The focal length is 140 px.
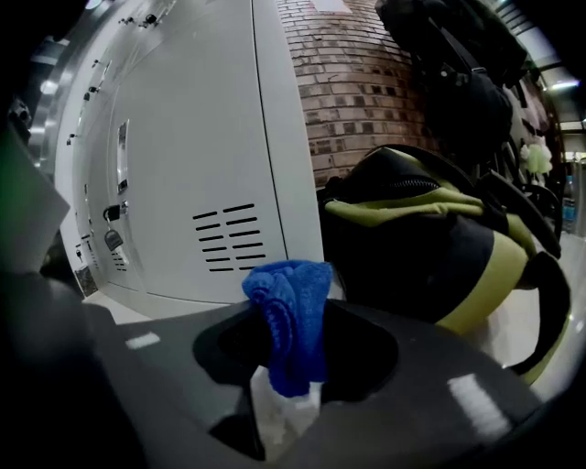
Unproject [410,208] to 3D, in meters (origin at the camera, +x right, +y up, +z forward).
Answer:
(0.078, 0.016, 0.076)

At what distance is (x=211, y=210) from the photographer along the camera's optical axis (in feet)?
0.358

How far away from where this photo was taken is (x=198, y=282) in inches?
5.26

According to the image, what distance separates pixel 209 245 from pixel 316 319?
0.111 meters

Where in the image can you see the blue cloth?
(290,303)

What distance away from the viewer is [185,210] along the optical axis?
0.112 meters

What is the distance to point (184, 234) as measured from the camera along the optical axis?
11.9cm

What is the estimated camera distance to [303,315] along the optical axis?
0.274 feet

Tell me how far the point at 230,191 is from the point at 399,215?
0.414ft

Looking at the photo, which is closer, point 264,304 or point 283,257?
point 264,304

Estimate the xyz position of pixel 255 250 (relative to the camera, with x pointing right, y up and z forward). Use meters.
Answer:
(-0.032, -0.015, 0.115)

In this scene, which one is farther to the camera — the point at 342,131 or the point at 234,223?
the point at 342,131

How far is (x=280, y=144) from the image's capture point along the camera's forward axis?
9.1 cm

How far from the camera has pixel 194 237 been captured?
11.8 centimetres

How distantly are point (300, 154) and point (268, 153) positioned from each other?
0.024m

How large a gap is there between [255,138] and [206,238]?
0.316 feet

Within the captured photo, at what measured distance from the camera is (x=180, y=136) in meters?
0.093

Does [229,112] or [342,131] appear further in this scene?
[342,131]
